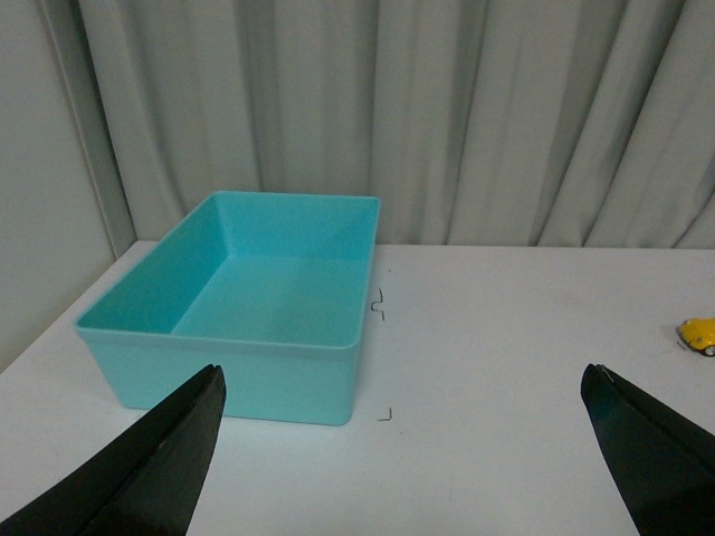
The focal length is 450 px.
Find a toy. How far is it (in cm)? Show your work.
Pixel: (697, 333)
Edge pixels: (696, 318), (696, 351)
Size in pixels = 351 - 318 = 33 px
Actual size ≈ 3.8 cm
Depth = focal length × actual size / size in pixels = 450 × 3.8 / 33 = 51.8 cm
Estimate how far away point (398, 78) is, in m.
0.535
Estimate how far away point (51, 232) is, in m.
0.530
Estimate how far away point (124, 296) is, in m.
0.409
